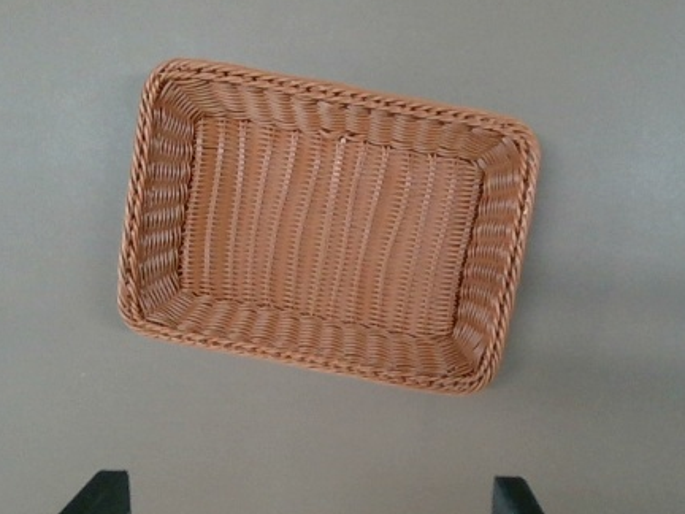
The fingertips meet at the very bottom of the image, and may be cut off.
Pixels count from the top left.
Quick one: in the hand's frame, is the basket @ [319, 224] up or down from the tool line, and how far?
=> up by 0.076 m
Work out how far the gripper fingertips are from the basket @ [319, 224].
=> roughly 0.441 m
